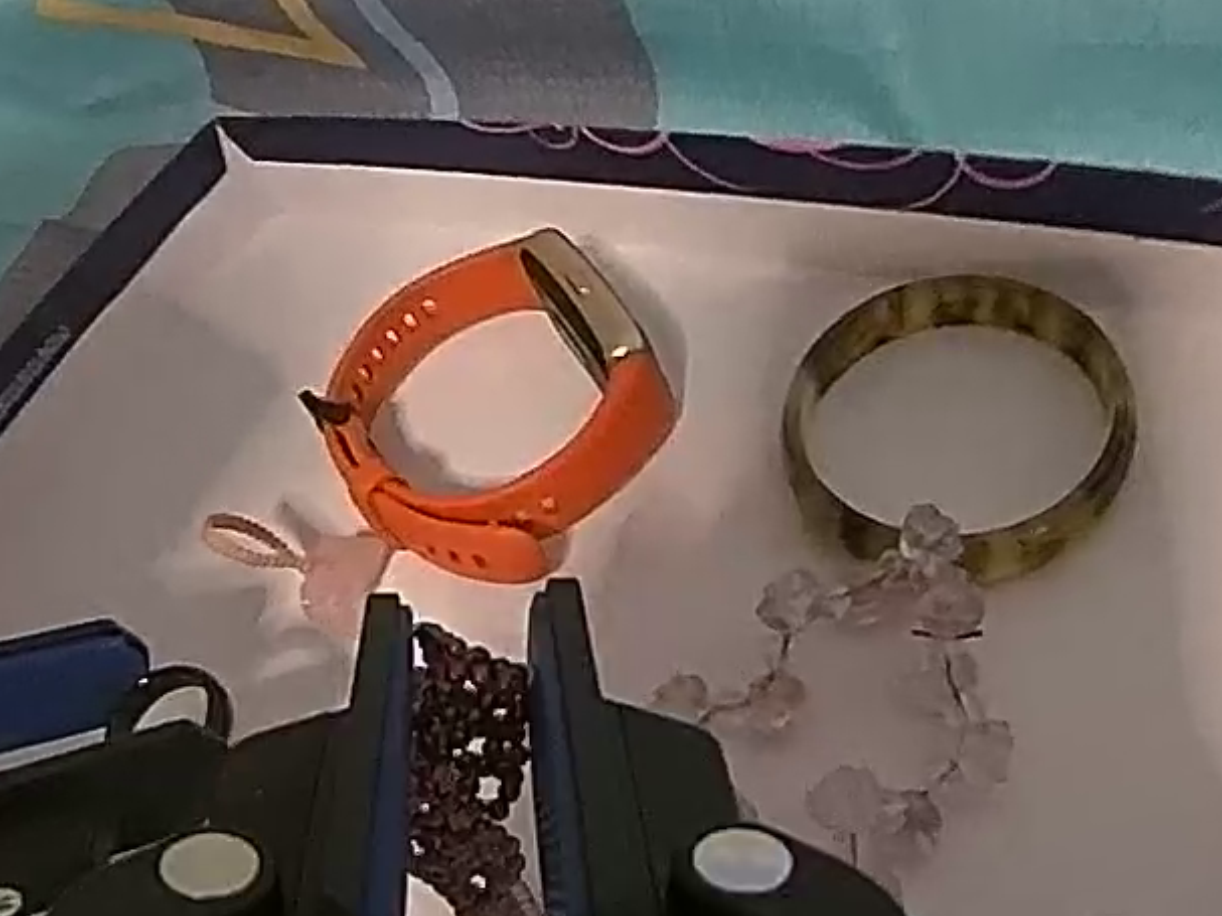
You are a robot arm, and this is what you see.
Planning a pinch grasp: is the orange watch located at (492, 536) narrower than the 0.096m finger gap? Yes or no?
yes
